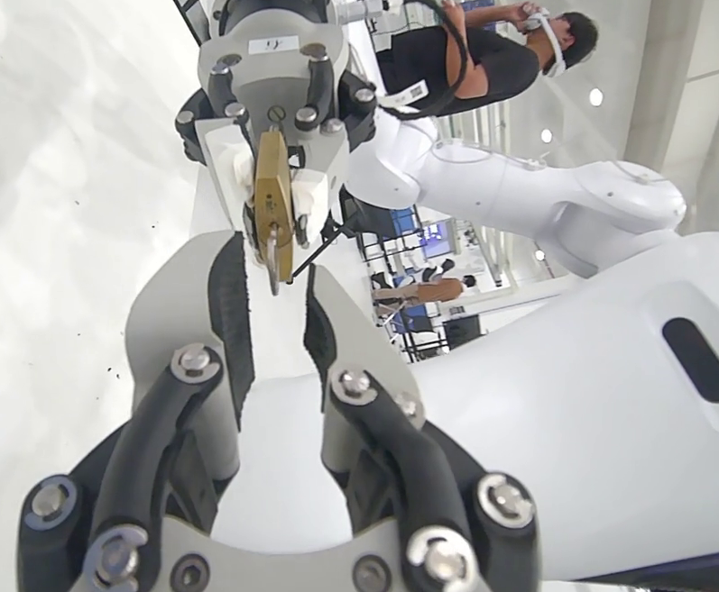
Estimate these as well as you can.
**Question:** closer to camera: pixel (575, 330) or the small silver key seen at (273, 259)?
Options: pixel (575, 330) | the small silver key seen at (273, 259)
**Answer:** the small silver key seen at (273, 259)

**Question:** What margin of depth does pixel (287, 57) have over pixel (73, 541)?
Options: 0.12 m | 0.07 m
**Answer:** 0.12 m

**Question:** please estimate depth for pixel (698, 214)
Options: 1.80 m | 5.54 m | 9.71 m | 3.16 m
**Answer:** 5.54 m

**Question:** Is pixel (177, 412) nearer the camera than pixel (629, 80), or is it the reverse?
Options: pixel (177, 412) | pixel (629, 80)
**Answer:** pixel (177, 412)

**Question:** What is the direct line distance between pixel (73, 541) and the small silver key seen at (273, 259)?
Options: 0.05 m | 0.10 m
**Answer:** 0.10 m

